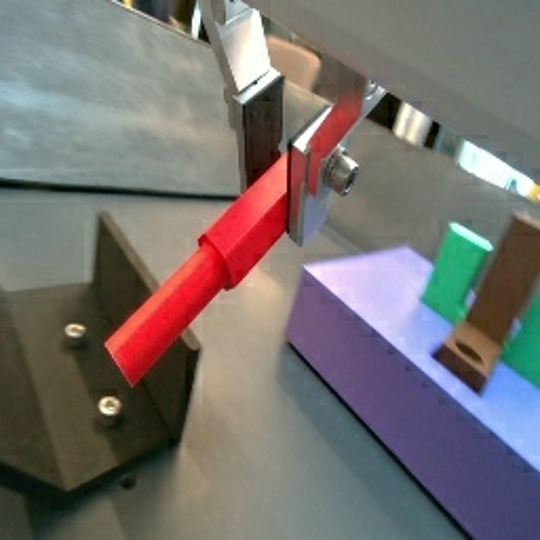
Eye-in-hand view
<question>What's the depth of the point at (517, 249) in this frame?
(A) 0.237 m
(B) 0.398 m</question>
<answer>(A)</answer>
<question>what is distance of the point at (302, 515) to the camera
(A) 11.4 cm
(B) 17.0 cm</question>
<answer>(B)</answer>
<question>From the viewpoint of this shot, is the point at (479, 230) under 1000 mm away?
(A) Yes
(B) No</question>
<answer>(A)</answer>
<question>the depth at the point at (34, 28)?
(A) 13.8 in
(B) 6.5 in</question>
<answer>(A)</answer>
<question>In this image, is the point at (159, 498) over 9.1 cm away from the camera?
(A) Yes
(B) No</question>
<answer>(A)</answer>
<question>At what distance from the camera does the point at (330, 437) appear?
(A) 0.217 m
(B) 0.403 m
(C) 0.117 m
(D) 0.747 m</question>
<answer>(A)</answer>
